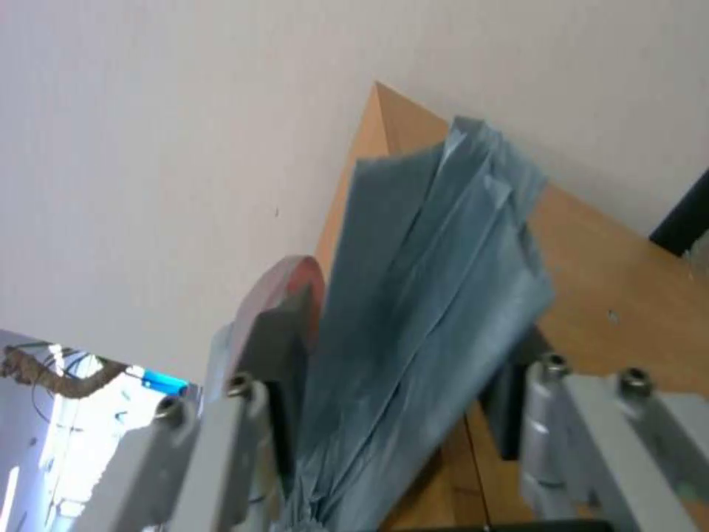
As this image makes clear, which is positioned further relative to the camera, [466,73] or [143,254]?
[143,254]

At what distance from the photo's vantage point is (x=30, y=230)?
15.81 inches

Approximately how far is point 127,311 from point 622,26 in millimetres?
609

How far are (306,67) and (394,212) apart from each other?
266mm

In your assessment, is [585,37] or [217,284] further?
[217,284]

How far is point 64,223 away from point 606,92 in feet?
1.966

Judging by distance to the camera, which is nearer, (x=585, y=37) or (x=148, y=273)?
(x=585, y=37)

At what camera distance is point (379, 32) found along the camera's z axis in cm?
33.2

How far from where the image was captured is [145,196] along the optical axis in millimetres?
392

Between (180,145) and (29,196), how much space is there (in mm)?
176

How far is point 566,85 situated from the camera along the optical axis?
0.368m

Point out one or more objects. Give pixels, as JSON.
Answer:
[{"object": "pleated grey packet", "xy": [429, 295]}, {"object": "table", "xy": [628, 266]}]

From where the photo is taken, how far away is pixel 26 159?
364 mm

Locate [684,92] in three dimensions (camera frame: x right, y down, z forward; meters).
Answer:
(0.351, -0.141, 0.384)

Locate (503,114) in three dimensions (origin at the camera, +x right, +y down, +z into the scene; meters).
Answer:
(0.154, -0.121, 0.378)

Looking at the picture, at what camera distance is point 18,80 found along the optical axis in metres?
0.329

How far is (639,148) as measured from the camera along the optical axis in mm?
409

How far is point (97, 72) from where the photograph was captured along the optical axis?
33.0 cm
